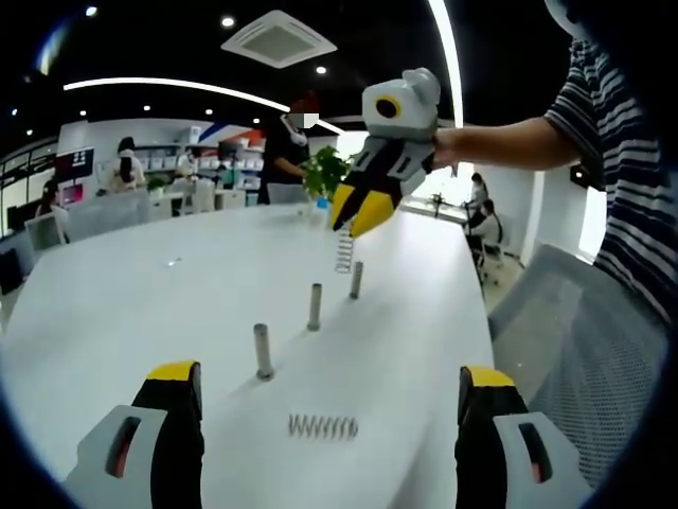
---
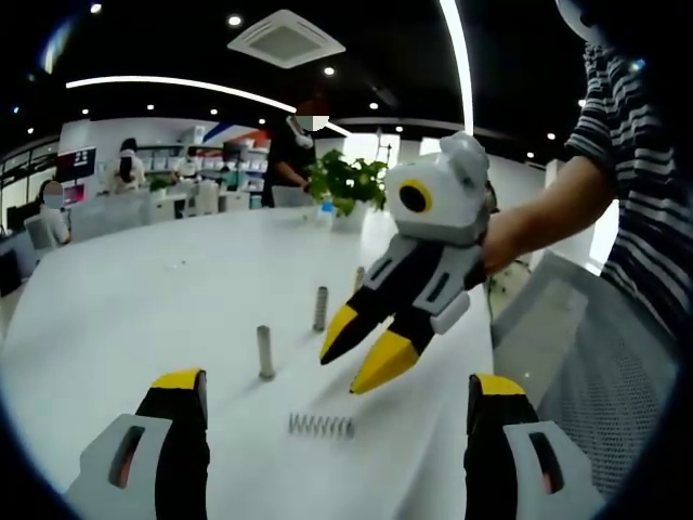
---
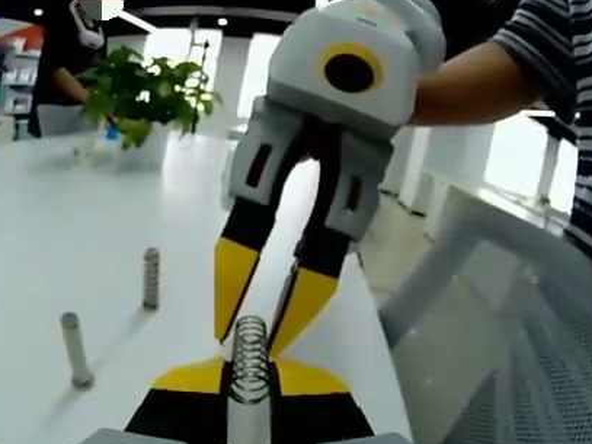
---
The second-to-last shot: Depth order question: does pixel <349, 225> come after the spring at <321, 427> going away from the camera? Yes.
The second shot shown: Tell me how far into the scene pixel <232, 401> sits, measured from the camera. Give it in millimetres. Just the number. 158
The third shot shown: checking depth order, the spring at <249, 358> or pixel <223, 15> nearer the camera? spring at <249, 358>
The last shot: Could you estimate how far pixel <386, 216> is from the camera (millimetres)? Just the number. 4173
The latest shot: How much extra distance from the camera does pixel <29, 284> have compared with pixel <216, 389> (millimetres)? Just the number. 127
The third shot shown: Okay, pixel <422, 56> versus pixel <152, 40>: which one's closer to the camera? pixel <422, 56>
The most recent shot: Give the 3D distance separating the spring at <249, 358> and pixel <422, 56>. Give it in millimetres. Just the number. 159
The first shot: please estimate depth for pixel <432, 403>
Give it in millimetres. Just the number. 163
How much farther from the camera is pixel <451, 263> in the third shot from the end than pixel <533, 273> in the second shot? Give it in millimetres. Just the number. 297
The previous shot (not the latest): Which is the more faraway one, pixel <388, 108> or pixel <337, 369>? pixel <388, 108>
